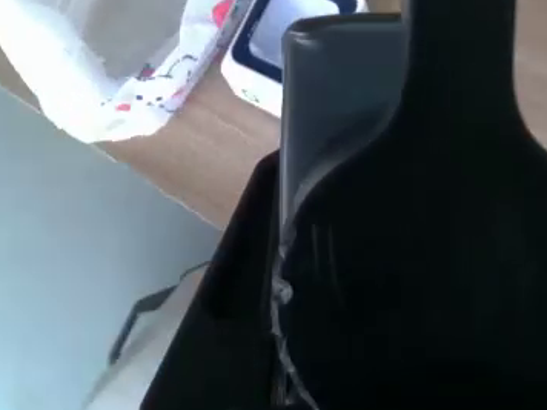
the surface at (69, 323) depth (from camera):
1.33 metres
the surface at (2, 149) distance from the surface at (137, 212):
0.51 metres
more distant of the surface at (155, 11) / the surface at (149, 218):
the surface at (149, 218)
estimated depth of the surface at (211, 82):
0.50 metres
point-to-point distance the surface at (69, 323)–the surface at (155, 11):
1.01 metres
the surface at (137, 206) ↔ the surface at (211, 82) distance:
0.92 metres
